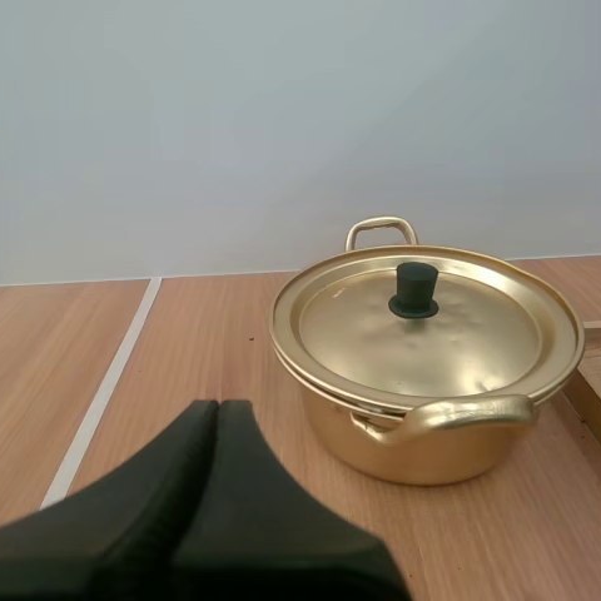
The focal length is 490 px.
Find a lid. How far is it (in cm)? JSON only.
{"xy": [396, 328], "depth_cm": 26.5}
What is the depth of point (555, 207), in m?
0.456
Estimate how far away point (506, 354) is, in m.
0.246
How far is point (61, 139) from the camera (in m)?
0.438
